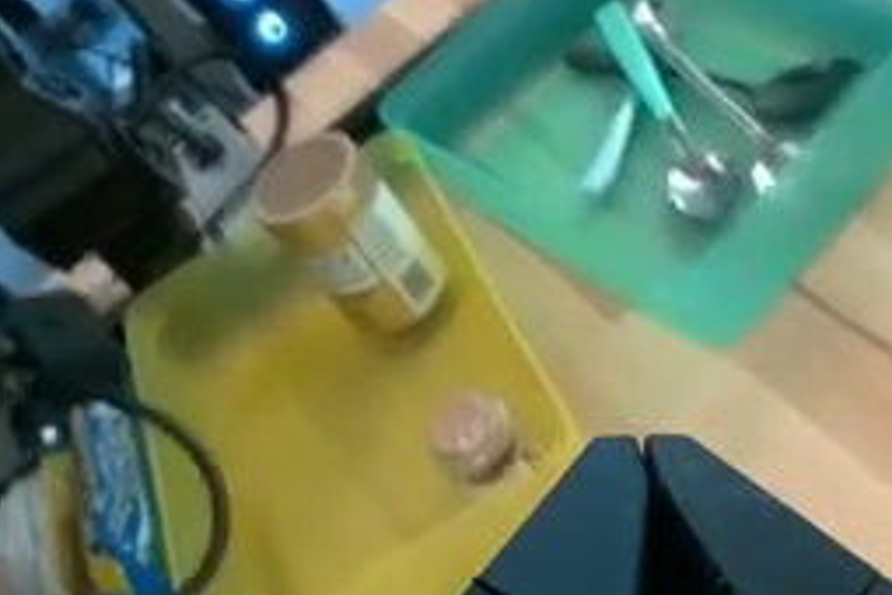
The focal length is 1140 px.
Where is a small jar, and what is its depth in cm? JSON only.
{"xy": [330, 208], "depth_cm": 54.0}
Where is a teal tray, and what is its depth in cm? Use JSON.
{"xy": [501, 113], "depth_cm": 70.4}
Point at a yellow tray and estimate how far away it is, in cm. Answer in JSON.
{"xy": [306, 397], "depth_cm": 62.5}
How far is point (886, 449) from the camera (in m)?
0.46
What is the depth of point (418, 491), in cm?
55.1
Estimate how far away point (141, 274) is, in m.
0.65
